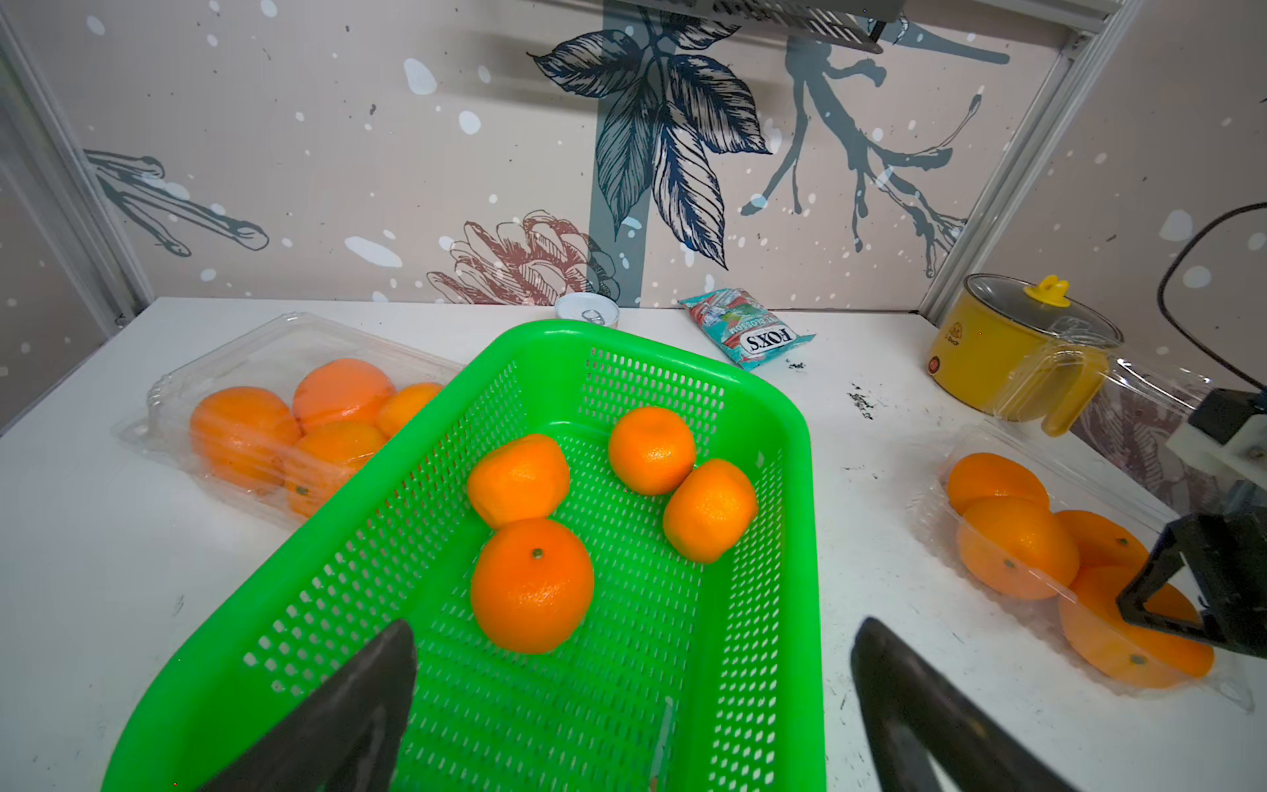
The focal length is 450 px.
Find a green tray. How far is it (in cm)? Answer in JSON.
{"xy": [680, 694], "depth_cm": 28.2}
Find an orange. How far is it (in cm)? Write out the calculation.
Location: (534, 570)
Endpoints: (478, 559), (585, 613)
Span in the image = √((585 - 478)² + (613 - 559)²) = 120 px
Real span ≈ 7.2 cm
Distance = focal length · real span / span in the image = 450 · 7.2 / 120 = 27.0 cm
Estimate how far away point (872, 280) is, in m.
0.791
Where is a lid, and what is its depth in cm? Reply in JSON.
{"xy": [1071, 323], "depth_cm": 52.1}
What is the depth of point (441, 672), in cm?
27.5
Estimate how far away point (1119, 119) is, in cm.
58.1
